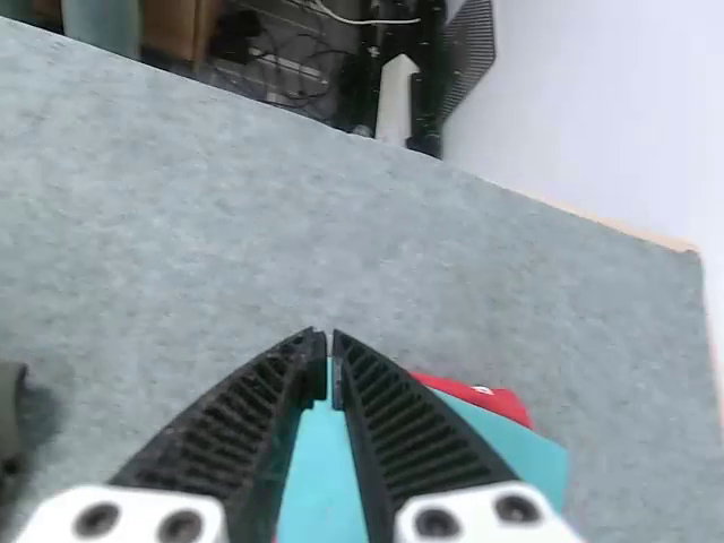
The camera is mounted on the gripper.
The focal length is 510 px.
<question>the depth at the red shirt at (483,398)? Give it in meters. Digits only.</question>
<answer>0.345</answer>
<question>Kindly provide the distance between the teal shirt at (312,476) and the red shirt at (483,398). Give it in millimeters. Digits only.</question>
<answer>130</answer>
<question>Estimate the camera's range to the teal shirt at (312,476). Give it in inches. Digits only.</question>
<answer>10.9</answer>
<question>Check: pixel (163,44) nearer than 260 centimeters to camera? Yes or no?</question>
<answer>yes</answer>
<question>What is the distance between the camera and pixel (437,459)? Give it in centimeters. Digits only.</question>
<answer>8.8</answer>
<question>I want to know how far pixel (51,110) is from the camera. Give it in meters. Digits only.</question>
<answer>0.345</answer>
